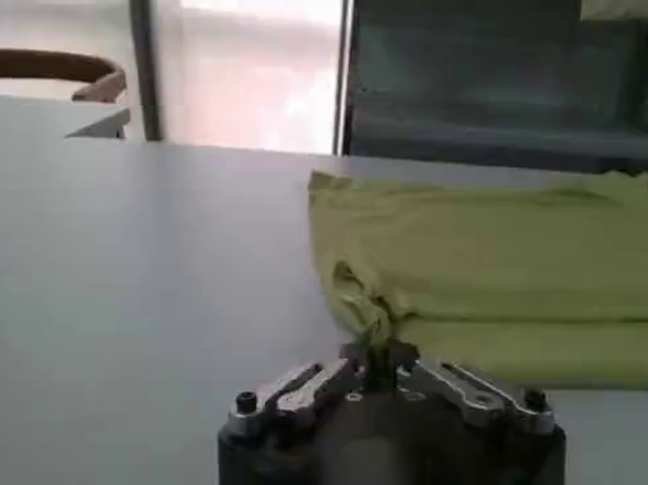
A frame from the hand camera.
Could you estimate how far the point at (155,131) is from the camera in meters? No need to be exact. The distance from the camera to the point at (155,131) is 1.66m.
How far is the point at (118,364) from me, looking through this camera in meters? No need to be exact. Relative to the camera, the point at (118,364) sits at a depth of 0.21m.
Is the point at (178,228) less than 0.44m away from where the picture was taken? Yes.
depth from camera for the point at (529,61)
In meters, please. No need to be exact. The camera sees the point at (529,61) at a depth of 1.31m.
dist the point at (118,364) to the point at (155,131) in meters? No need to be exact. A straight line from the point at (118,364) to the point at (155,131) would be 1.61m long.
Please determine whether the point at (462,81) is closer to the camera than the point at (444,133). No.
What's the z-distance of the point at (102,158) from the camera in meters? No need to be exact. The point at (102,158) lies at roughly 0.48m from the camera.
